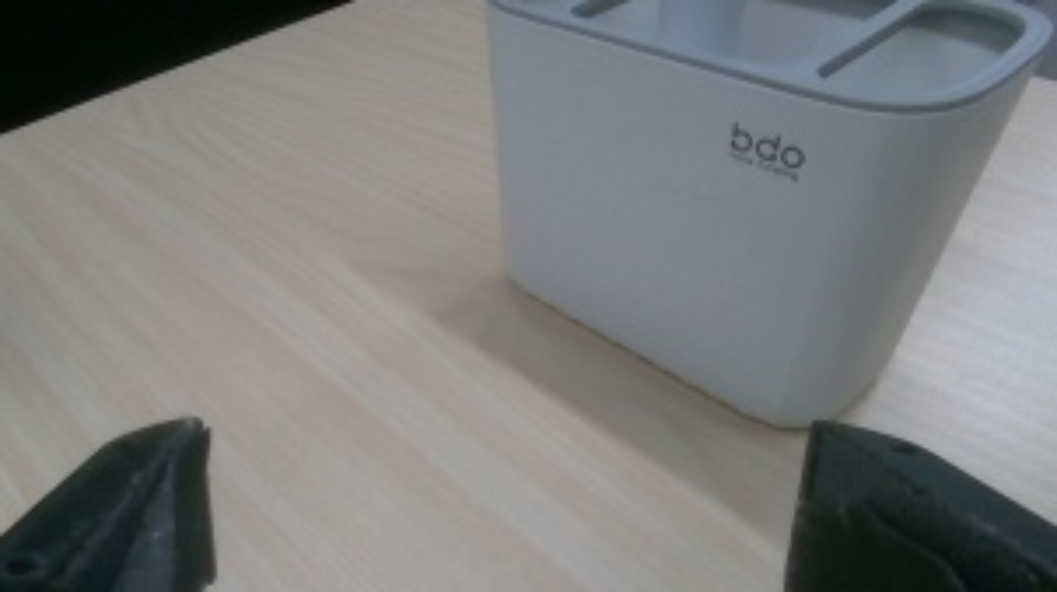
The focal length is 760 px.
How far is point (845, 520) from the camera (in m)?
0.09
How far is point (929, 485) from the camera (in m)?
0.08
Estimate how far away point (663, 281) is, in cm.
24.7
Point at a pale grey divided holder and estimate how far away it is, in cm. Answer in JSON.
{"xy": [747, 131], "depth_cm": 19.3}
